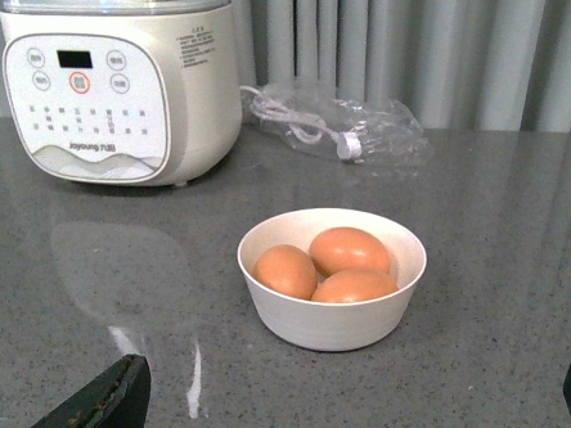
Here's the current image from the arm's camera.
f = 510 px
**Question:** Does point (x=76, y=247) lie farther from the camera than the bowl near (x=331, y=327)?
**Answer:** yes

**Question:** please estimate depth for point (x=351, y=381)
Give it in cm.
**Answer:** approx. 28.4cm

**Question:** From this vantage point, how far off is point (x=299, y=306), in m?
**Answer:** approx. 0.278m

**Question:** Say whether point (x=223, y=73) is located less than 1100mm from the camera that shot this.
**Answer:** yes

